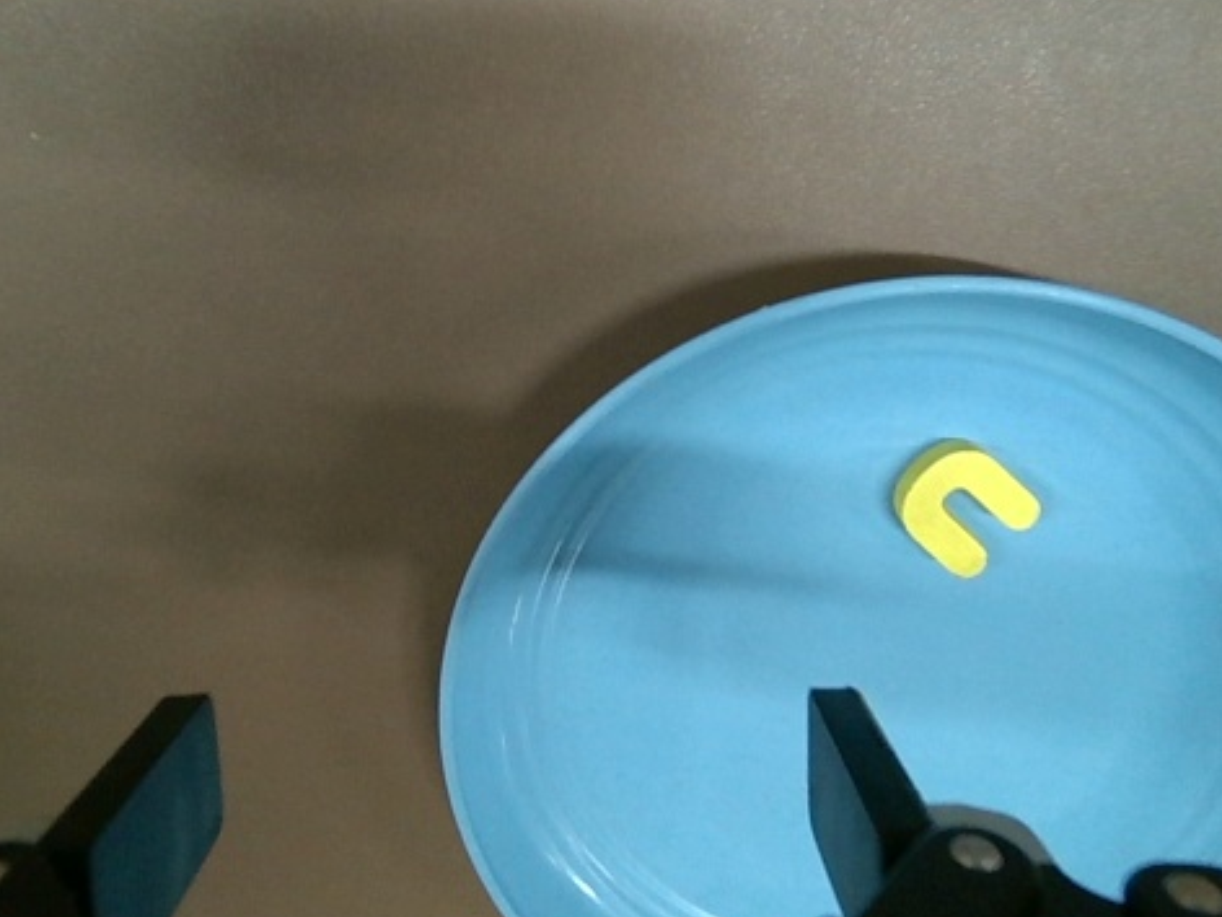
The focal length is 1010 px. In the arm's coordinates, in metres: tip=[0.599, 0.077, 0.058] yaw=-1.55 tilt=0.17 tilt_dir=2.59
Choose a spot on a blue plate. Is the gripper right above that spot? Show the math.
Blue plate: pixel (1163, 677)
Going straight down, the gripper lands at: (548, 561)
Gap right in the image ≈ 0.134 m
Gap up in the image ≈ -0.031 m
Image right, in the arm's axes = (cos(yaw), sin(yaw)) = (cos(-1.55), sin(-1.55)) = (0.021, -1.000)
Image up, in the arm's axes = (-sin(yaw), cos(yaw)) = (1.000, 0.021)
Move = gap right × image right + gap up × image up = 0.134 × (0.021, -1.000) + (-0.031) × (1.000, 0.021) = (-0.028, -0.135) m
Target = tip + move = (0.599, 0.077) + (-0.028, -0.135) = (0.571, -0.058) m
Distance to move = √((-0.028)² + (-0.135)²) = 0.138 m
Lined up (within 0.02 m)? 0.138 ≥ 0.02, so no
